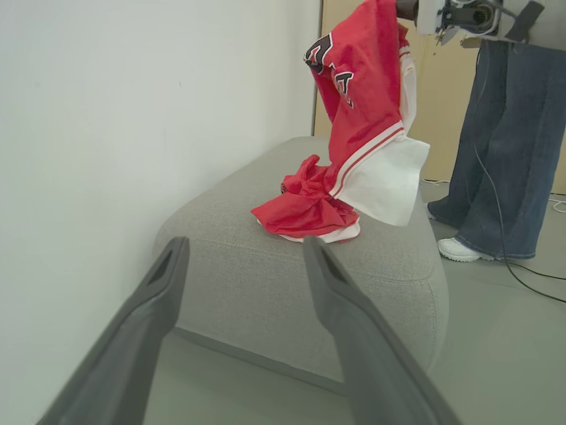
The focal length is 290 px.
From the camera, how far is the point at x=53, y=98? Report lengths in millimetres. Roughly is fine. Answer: 383 mm
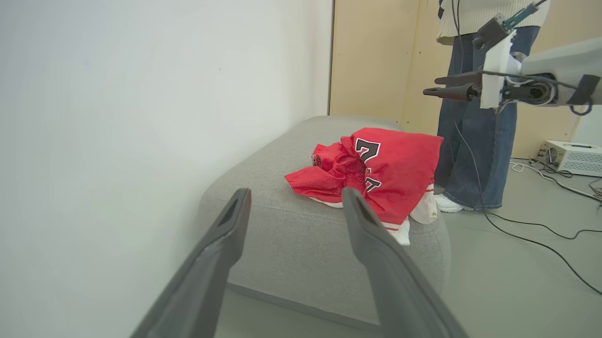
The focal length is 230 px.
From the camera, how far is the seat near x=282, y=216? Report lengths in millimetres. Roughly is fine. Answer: 451 mm
